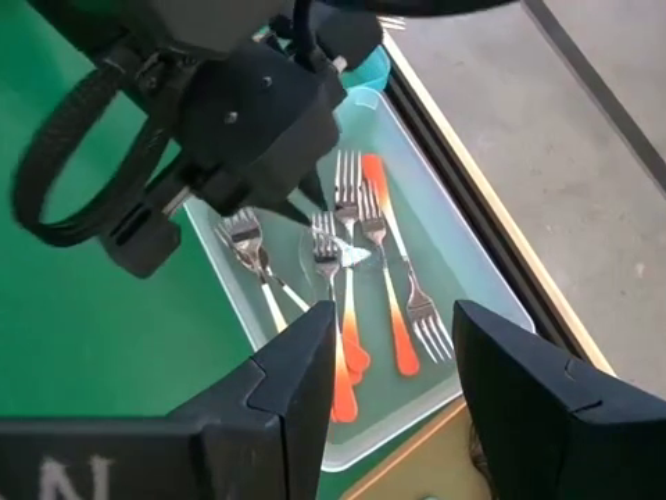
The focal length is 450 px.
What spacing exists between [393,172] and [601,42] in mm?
1673

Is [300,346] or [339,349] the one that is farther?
[339,349]

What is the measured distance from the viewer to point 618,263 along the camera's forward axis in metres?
1.321

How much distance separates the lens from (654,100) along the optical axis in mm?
1531

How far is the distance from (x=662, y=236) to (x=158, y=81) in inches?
63.44

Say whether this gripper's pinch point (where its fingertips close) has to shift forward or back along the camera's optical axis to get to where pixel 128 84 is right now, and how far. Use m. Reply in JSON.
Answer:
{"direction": "forward", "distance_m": 0.082}

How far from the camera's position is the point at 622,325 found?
1.258 metres

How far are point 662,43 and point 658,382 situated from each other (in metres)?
1.277

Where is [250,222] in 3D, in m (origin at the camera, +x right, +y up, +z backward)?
(-0.073, 0.024, -0.410)

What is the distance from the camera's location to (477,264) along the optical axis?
365mm

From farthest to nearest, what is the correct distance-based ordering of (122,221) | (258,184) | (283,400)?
(122,221)
(258,184)
(283,400)

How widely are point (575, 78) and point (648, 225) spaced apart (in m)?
0.585

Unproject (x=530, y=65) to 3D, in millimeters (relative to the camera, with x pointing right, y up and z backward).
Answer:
(708, 658, -1564)

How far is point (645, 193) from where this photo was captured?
4.605 ft

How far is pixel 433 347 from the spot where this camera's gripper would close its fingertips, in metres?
0.285

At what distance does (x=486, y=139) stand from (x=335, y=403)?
1300 mm

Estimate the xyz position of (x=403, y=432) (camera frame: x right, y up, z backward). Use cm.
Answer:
(5.3, -13.8, -33.9)

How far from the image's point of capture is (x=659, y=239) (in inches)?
53.17

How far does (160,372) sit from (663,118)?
1820 millimetres

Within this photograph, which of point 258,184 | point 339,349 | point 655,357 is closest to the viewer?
point 258,184

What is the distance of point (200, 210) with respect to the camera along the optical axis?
1.339 ft

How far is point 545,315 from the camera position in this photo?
0.372 meters

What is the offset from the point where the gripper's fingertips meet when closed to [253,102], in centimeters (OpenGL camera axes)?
(-5.0, 7.9, -8.0)

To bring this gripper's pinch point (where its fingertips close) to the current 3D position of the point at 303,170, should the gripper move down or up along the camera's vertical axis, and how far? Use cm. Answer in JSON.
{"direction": "up", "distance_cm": 5.4}

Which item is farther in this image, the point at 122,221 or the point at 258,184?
the point at 122,221

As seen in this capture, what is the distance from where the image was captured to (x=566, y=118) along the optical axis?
4.897ft

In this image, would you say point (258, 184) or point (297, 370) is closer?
point (297, 370)
